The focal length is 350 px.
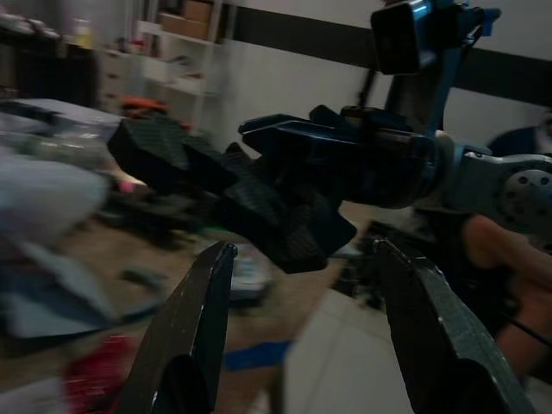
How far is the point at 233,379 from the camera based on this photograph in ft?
0.709

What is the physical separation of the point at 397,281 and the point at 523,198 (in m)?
0.198

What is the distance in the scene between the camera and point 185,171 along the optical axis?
159 millimetres

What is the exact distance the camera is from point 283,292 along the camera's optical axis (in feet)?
1.044

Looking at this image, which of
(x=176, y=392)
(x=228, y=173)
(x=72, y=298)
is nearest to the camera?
(x=176, y=392)

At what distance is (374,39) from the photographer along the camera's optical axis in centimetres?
22.4

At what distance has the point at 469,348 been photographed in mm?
64

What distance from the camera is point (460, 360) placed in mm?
62

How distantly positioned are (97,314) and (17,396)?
0.061 m

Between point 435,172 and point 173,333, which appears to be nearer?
point 173,333

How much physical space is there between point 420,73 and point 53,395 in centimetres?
27.8

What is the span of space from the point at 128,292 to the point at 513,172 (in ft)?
0.929

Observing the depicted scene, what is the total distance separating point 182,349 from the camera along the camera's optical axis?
64 mm

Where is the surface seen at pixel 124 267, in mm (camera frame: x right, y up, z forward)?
(-127, -50, 281)

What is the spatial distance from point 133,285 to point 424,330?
23.8 cm

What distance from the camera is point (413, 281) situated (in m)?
0.082

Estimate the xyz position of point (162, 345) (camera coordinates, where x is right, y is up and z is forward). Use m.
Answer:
(-0.022, -0.026, 0.065)

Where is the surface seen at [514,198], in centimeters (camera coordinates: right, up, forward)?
(16.0, 0.5, 23.7)

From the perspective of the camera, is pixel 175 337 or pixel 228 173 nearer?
pixel 175 337

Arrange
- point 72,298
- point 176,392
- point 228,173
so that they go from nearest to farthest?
point 176,392, point 228,173, point 72,298

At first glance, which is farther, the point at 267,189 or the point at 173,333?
the point at 267,189

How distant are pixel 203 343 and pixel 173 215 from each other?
0.298 metres

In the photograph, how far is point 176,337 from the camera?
66 mm
